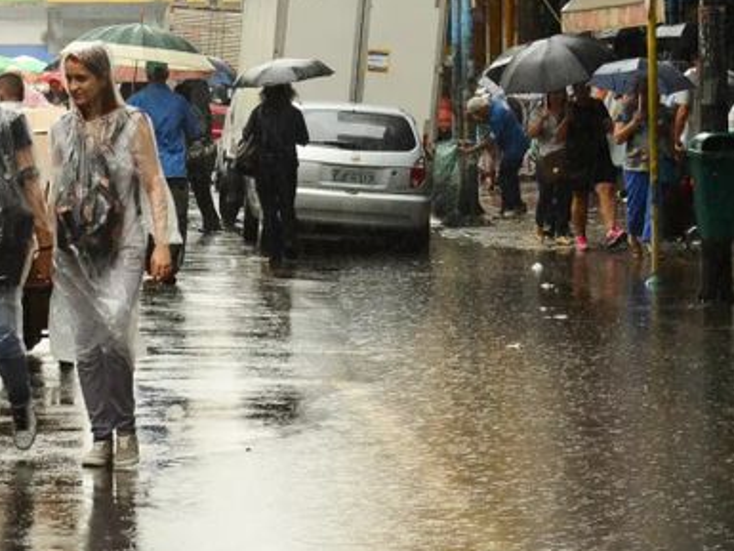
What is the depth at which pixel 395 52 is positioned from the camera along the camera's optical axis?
1182 inches

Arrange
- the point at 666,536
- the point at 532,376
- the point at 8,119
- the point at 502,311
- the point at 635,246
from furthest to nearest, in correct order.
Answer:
the point at 635,246, the point at 502,311, the point at 532,376, the point at 8,119, the point at 666,536

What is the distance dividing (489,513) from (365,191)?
16.2 m

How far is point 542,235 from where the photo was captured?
2743cm

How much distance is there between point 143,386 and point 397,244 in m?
12.7

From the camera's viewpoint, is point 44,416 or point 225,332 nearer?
point 44,416

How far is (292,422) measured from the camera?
12.3m

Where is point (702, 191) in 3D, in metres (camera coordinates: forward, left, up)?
(18.29, -2.34, 0.59)

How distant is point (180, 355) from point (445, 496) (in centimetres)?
543

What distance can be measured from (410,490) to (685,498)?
1066 millimetres

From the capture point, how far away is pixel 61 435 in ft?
39.0

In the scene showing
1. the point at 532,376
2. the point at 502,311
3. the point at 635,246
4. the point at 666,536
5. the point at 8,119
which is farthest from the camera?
the point at 635,246

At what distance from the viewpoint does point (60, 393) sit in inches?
534

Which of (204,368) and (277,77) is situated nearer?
(204,368)

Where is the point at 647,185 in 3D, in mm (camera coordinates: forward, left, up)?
(23705, -2536, 811)

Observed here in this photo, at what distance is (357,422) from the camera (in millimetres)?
12289

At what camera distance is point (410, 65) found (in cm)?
3015

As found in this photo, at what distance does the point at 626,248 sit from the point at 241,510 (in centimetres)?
1553

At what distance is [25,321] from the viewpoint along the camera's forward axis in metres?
14.6

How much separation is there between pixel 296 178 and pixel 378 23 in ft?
20.6

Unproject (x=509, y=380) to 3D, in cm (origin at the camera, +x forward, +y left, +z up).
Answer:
(1411, -77, -57)

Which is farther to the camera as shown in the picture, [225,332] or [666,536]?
[225,332]

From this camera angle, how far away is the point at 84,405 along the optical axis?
12116 mm
